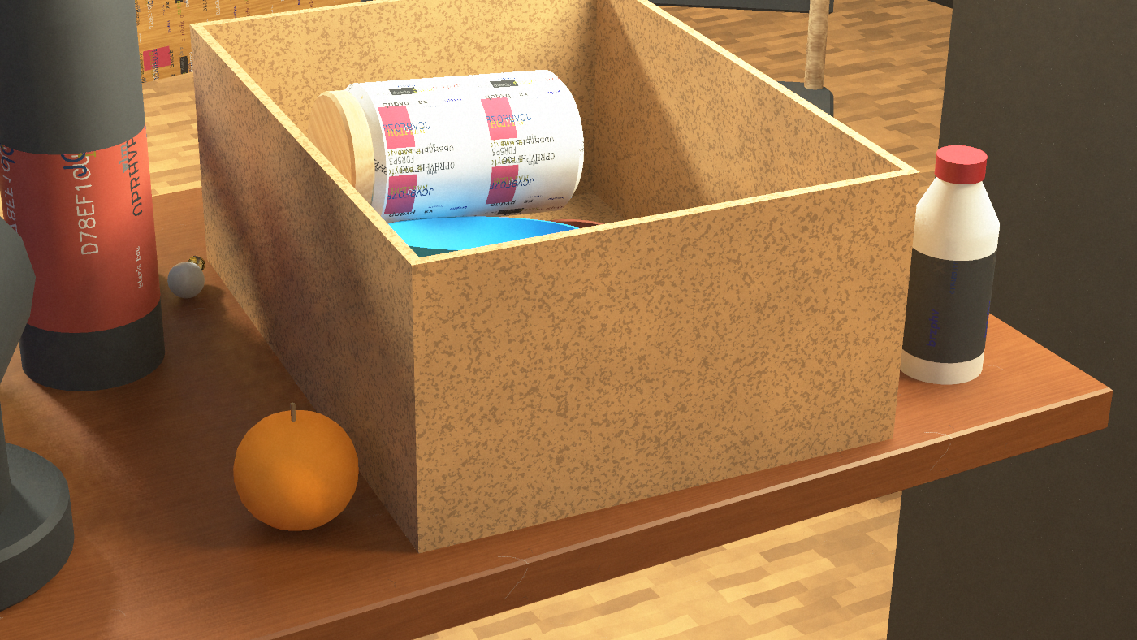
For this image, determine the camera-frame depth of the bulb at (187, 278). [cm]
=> 133 centimeters
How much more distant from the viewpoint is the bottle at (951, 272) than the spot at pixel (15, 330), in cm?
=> 20 centimeters
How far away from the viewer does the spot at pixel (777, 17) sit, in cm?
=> 468 centimeters
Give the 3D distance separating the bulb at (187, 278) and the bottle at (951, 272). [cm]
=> 49 centimeters
